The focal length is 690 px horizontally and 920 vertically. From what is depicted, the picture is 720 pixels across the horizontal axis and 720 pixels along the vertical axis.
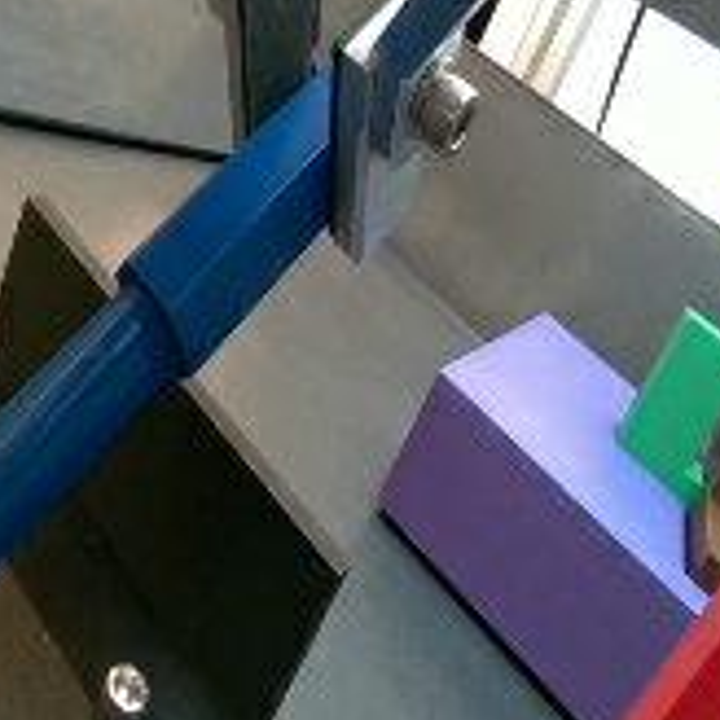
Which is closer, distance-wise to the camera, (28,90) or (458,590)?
(458,590)

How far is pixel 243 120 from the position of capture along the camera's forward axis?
5.65 inches

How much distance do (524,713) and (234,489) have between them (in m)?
0.142

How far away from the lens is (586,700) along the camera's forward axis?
0.255 meters

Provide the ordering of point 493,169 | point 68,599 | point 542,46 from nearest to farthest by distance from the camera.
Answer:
point 68,599 → point 493,169 → point 542,46

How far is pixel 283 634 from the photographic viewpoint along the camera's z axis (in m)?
0.156

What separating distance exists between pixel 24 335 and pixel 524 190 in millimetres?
445

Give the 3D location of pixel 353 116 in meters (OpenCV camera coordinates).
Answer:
(-0.001, -0.032, 0.119)

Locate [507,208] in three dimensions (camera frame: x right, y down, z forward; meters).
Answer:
(0.116, -0.092, 0.561)

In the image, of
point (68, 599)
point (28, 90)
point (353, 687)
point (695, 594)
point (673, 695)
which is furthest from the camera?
point (28, 90)

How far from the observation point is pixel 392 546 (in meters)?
0.274

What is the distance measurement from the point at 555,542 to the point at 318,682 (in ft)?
0.327

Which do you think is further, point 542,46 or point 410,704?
point 542,46

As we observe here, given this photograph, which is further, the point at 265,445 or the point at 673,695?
the point at 265,445

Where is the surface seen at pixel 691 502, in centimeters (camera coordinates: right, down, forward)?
(14.6, 4.7, 32.4)

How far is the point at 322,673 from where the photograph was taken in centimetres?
20.3

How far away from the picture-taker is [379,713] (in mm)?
206

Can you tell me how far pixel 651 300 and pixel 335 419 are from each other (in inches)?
12.21

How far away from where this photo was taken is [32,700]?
13.6cm

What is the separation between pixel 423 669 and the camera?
9.19 inches

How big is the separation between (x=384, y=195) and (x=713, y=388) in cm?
24.1

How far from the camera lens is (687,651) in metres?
0.130

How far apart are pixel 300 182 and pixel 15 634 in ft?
0.314
